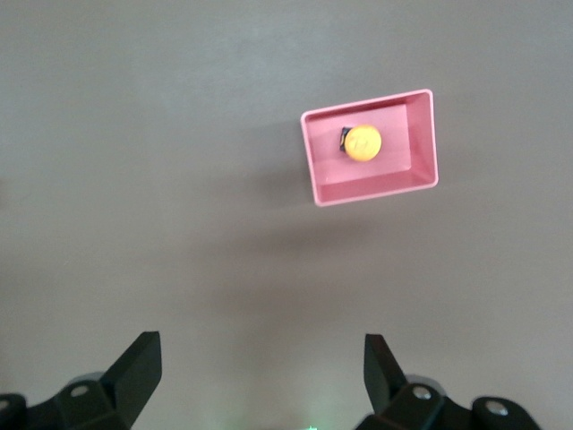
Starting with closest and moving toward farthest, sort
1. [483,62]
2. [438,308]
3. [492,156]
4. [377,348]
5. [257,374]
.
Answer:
[377,348] < [483,62] < [492,156] < [438,308] < [257,374]

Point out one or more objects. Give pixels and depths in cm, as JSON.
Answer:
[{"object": "pink bin", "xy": [421, 144], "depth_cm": 42.4}]

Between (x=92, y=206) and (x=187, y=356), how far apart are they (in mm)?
277

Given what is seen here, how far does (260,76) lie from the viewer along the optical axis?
0.434 m

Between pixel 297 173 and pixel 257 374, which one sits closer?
pixel 297 173

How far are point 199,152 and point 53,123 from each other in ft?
0.642

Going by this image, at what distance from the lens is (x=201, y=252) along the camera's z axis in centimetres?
50.5

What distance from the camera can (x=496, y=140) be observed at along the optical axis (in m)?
0.452

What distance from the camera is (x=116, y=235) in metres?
0.499

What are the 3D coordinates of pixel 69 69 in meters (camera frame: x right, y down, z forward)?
(-0.278, -0.186, 0.434)

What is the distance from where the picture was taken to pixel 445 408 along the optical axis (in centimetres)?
10.1

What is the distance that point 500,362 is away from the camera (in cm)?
55.2

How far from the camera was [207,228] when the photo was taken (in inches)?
19.43

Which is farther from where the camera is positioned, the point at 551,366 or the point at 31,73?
the point at 551,366

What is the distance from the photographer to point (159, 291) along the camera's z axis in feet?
1.721

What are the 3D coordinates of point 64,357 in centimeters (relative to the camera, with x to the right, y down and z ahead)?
(-36.8, 23.3, 56.4)

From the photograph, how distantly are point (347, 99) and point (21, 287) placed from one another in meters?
0.555

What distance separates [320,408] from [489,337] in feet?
0.975
